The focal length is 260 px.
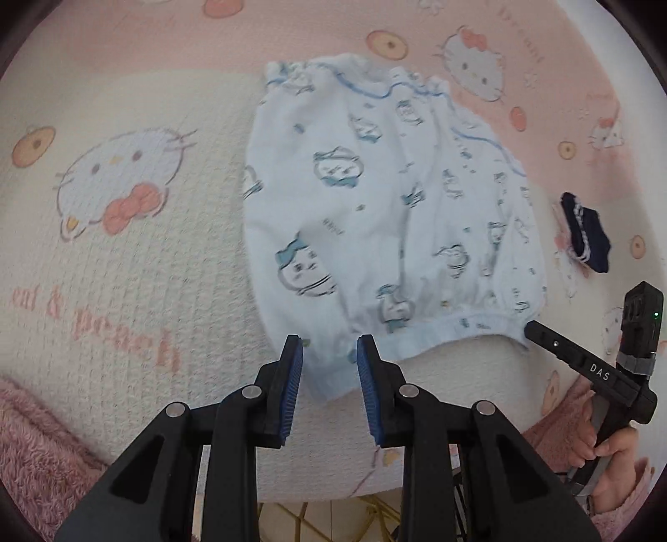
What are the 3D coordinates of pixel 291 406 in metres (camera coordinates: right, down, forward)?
(-0.014, 0.047, 0.083)

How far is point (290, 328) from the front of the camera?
13.3 centimetres

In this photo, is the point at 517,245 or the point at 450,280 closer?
the point at 450,280

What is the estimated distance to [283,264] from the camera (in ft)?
0.457

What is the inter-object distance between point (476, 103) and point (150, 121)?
484 mm

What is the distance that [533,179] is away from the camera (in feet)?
1.102

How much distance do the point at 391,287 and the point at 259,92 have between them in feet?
0.718

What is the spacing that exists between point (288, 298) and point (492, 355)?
0.180 meters

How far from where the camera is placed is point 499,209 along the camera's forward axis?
9.12 inches

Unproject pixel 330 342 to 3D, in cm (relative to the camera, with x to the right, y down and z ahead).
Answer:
(0.0, 3.7, 13.8)

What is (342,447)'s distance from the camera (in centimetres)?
12.9

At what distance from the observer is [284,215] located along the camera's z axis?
0.146 meters

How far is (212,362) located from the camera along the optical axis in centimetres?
12.4

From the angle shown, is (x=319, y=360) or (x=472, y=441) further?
(x=319, y=360)

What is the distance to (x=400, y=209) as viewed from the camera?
0.179 metres

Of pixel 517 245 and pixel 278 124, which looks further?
pixel 517 245

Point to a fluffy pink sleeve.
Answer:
(554,432)

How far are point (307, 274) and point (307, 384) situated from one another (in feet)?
0.204
